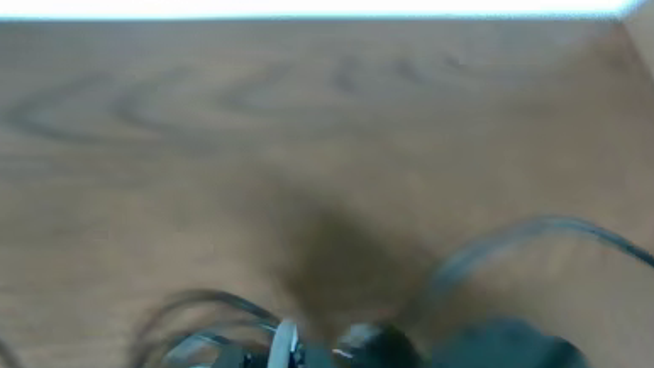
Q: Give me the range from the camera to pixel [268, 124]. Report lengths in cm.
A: About 55.1 cm from the camera.
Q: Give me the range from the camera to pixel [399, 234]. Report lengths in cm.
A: About 56.5 cm from the camera.
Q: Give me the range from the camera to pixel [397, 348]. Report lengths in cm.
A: About 36.1 cm from the camera.
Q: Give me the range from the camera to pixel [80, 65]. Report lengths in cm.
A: About 48.7 cm from the camera.
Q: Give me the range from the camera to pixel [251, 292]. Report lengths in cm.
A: About 47.3 cm from the camera.
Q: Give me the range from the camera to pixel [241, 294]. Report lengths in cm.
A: About 46.9 cm from the camera.
